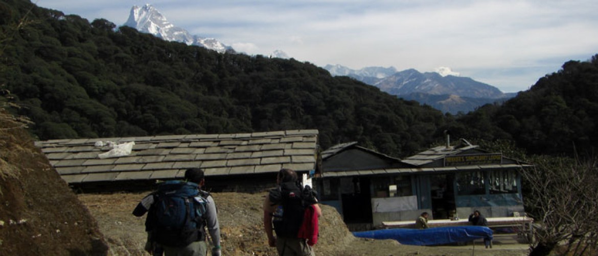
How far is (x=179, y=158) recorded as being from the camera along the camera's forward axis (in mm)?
11891

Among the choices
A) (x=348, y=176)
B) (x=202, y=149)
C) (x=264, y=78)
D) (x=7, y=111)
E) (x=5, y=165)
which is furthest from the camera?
(x=264, y=78)

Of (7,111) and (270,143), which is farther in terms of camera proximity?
(270,143)

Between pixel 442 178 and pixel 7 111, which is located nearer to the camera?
pixel 7 111

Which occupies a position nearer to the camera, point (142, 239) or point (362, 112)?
point (142, 239)

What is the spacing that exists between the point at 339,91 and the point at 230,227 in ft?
193

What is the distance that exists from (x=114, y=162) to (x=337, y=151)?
11129mm

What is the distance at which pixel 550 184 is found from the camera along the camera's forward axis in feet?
46.5

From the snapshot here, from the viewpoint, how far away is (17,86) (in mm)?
41875

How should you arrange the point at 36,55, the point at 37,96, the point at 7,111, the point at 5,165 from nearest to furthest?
the point at 5,165, the point at 7,111, the point at 37,96, the point at 36,55

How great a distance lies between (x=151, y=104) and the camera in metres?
50.3

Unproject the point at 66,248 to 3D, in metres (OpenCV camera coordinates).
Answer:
(-2.44, 1.26, 5.74)

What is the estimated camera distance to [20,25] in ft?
20.8

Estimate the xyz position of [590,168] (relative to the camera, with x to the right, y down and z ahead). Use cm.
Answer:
(585, 80, 1099)

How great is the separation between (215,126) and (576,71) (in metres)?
33.3

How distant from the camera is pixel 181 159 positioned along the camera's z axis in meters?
11.9

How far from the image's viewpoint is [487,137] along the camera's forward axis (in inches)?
1769

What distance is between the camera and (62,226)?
19.7ft

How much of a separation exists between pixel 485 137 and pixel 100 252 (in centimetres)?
4268

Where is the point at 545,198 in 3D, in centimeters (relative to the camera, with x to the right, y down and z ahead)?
(448, 128, 999)

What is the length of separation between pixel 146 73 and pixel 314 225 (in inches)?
2332

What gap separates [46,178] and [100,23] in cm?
7323

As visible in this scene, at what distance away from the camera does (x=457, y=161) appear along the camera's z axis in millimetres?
21156
